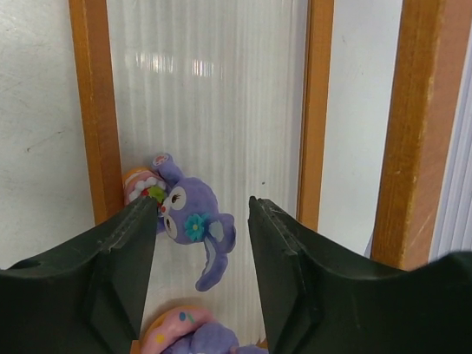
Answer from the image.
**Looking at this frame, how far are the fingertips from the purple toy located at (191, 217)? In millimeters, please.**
~24 mm

